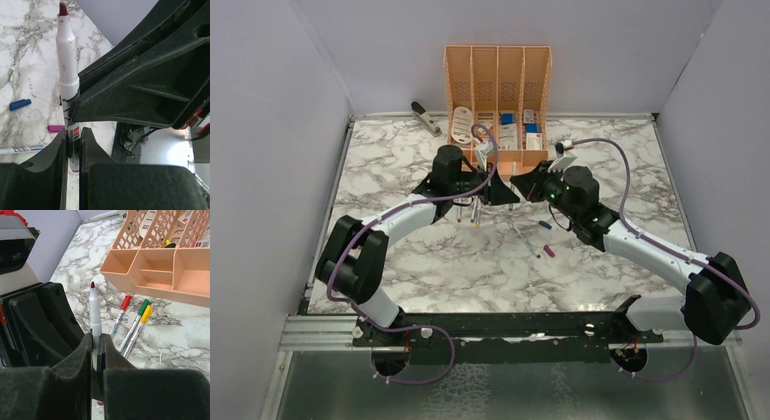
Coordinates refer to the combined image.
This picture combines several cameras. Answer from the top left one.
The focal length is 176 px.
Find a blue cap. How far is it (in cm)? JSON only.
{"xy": [19, 104], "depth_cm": 31.1}
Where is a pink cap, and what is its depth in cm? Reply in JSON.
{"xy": [55, 128], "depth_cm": 35.1}
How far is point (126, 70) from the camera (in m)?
0.091
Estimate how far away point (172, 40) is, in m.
0.092
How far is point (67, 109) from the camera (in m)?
0.096
